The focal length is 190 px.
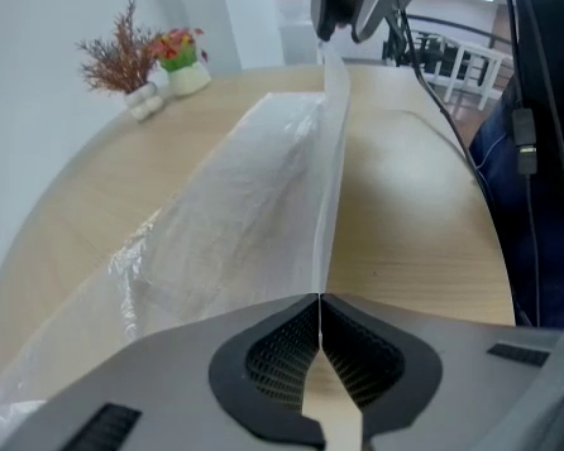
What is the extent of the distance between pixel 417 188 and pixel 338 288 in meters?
0.122

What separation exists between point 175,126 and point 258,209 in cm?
31.9

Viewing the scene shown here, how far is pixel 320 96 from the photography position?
0.960 ft

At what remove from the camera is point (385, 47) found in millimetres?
2414

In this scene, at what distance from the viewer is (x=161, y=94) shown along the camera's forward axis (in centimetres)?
57.9

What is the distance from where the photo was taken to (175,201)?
216mm

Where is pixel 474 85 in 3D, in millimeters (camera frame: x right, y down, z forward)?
(2691, -1967, 1412)

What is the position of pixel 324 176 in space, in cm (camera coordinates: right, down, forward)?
(4.2, -5.0, 18.5)

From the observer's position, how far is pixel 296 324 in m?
0.091

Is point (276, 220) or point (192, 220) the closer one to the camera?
point (276, 220)

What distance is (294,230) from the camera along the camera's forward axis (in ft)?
0.525

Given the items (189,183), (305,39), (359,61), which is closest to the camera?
(189,183)

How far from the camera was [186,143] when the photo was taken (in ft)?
0.956

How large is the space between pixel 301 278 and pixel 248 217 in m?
0.075

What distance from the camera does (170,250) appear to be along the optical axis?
0.587ft

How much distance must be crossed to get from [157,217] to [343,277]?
0.675 ft

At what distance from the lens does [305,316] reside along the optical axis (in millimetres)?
96

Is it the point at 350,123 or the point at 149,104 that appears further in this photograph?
the point at 149,104

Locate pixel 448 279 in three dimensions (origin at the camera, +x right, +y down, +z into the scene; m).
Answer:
(0.117, 0.044, 0.106)

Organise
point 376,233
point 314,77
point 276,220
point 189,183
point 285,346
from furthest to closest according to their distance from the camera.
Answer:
point 314,77 > point 189,183 > point 276,220 > point 376,233 > point 285,346

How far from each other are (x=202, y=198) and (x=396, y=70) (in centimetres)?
53.3

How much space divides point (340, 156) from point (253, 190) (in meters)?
0.103

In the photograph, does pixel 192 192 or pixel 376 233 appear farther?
pixel 192 192
